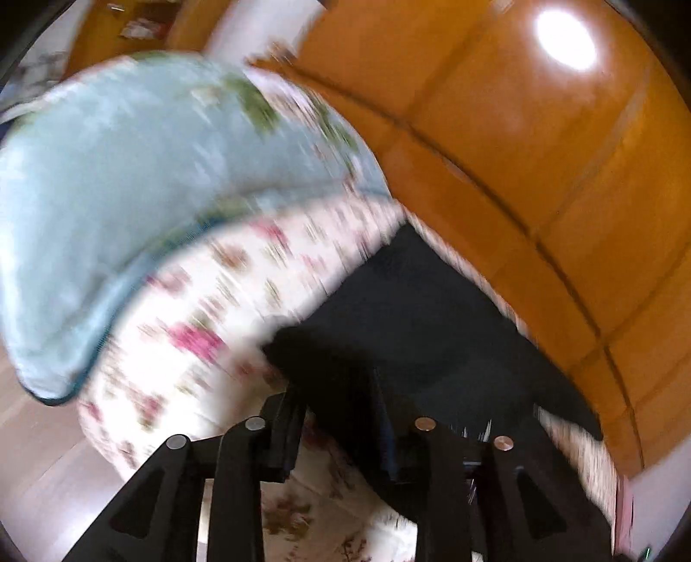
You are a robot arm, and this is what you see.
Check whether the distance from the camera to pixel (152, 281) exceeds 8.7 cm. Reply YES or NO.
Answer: YES
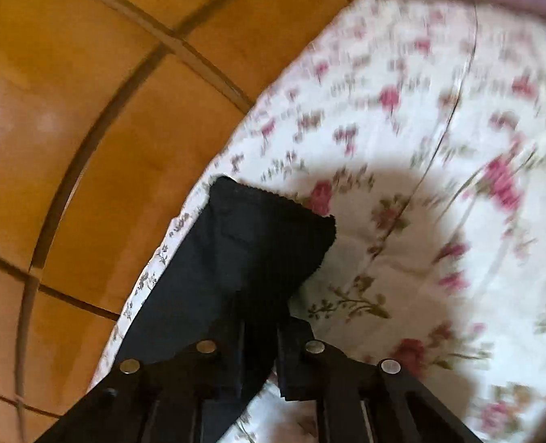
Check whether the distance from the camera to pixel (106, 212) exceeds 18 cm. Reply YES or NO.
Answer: YES
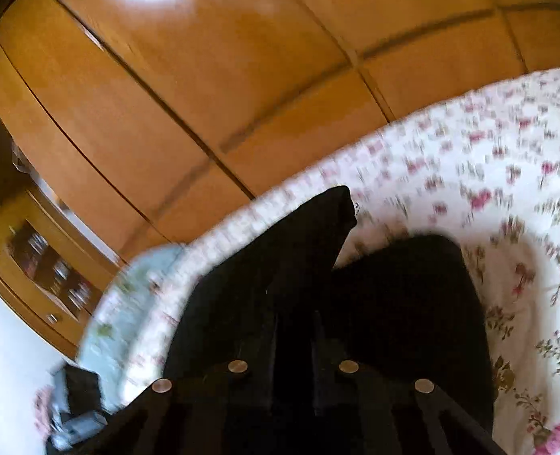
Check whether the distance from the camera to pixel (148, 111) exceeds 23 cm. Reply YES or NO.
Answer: YES
